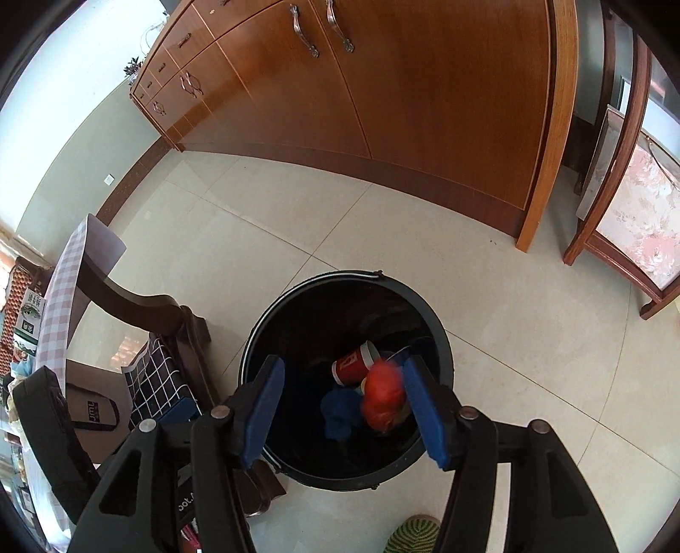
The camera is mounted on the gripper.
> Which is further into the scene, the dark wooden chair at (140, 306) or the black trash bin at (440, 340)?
dark wooden chair
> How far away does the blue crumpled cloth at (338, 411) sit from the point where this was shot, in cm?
37.5
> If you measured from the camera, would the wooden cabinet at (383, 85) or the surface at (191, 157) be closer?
wooden cabinet at (383, 85)
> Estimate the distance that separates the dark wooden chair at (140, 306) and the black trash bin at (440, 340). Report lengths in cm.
58.7
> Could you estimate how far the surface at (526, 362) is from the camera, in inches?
15.4
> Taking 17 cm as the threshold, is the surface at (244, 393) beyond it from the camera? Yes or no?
No
